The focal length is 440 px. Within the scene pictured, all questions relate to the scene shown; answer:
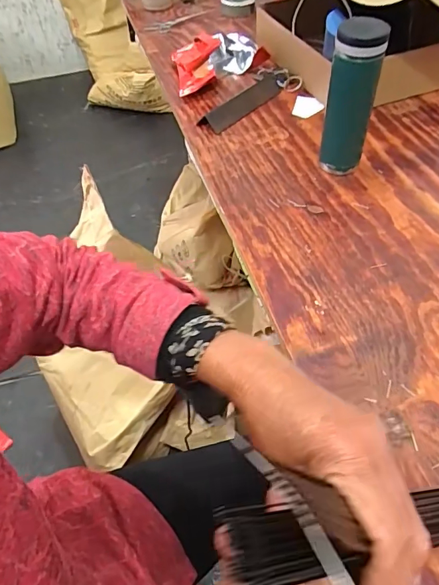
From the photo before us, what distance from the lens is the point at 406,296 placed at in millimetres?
494

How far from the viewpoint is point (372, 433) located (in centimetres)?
26.0

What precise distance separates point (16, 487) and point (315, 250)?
1.342 ft

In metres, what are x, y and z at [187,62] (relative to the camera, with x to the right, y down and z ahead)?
(-0.062, -0.441, 0.838)

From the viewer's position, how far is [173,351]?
317 mm

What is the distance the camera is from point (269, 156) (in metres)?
0.696

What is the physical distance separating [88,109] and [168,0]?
1515 mm

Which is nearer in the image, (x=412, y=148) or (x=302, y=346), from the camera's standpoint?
(x=302, y=346)

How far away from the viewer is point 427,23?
77.7 cm

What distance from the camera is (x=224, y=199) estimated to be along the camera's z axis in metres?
0.637

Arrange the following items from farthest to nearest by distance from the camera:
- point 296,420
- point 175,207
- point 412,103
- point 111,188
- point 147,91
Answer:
1. point 147,91
2. point 111,188
3. point 175,207
4. point 412,103
5. point 296,420

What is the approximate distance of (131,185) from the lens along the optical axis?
2058mm

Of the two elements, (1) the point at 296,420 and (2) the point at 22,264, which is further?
(2) the point at 22,264

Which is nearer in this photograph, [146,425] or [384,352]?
[384,352]

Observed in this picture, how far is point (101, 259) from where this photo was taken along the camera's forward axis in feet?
1.212

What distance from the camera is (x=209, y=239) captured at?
37.61 inches

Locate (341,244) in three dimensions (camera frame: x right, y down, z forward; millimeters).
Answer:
(155, -61, 554)

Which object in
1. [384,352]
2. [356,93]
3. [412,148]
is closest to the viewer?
[384,352]

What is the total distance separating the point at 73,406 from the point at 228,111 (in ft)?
2.136

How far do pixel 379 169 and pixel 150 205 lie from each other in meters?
1.423

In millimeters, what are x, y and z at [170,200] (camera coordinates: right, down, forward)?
(-148, -280, 1333)

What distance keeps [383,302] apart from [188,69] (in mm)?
612

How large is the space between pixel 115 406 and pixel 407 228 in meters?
0.607
